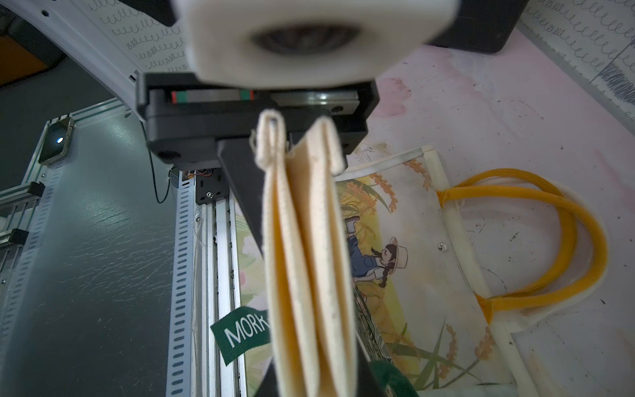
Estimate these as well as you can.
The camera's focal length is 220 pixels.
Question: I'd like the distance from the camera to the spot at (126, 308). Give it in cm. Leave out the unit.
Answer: 40.8

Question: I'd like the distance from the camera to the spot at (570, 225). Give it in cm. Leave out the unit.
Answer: 31.2

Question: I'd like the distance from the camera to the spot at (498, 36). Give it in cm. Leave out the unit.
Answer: 44.2

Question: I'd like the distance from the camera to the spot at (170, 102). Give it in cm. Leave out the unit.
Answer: 8.4

